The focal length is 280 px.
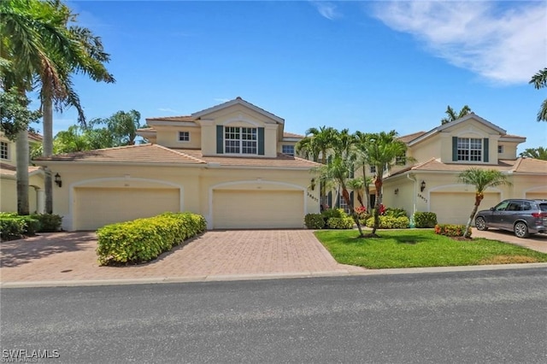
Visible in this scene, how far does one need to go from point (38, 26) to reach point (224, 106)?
915 centimetres

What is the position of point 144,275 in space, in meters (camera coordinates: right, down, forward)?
(-3.17, 2.29, 6.96)

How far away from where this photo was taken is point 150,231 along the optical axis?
8516 mm

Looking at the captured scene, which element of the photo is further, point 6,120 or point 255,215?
point 255,215

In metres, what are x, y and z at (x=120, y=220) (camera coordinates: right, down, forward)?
(-8.14, 2.03, 15.14)

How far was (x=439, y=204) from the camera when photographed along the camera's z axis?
1811cm

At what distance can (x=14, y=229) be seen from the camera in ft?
39.5

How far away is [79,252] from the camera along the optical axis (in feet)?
31.4

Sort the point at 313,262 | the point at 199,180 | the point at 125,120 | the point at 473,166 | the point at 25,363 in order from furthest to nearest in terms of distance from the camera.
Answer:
the point at 125,120, the point at 473,166, the point at 199,180, the point at 313,262, the point at 25,363

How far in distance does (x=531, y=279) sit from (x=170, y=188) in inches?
580

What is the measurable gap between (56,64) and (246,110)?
10229 mm

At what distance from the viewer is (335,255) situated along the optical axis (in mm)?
9031

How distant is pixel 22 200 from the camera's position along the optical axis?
14.3m

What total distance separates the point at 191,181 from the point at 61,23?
1029 cm

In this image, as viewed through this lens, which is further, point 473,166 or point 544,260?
point 473,166

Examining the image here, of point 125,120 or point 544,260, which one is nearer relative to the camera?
point 544,260

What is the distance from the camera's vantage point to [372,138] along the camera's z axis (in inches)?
546

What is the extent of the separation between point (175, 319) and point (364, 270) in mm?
4935

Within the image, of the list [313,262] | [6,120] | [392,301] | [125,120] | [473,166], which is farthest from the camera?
[125,120]

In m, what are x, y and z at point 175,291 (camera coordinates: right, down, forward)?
(-2.02, 2.26, 5.85)

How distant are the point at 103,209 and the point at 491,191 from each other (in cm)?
2334

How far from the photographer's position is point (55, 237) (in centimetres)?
1262

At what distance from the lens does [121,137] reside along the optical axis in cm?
3400
